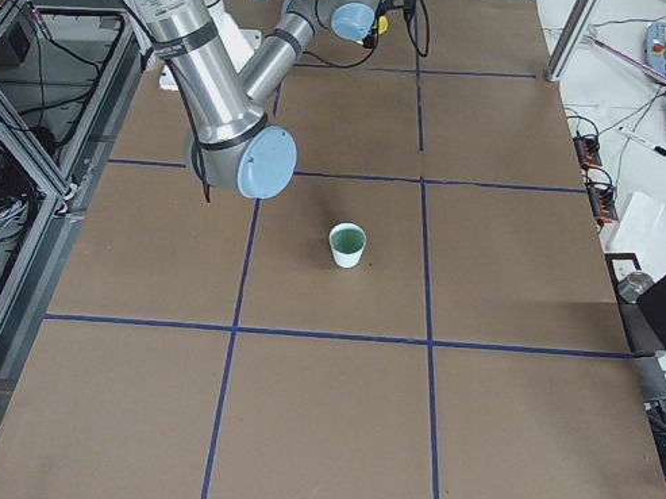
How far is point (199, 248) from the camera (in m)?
1.125
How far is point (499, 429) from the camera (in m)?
0.915
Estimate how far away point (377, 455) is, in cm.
89.2
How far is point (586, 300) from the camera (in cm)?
105.9
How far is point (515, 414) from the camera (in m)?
0.930
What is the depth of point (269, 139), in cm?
76.2
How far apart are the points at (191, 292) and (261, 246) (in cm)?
18.1
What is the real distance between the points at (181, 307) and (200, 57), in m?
0.577
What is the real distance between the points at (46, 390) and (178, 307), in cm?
27.9
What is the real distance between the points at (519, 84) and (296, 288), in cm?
88.8
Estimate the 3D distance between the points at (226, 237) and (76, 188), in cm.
138.9
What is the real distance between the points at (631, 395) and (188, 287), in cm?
90.6
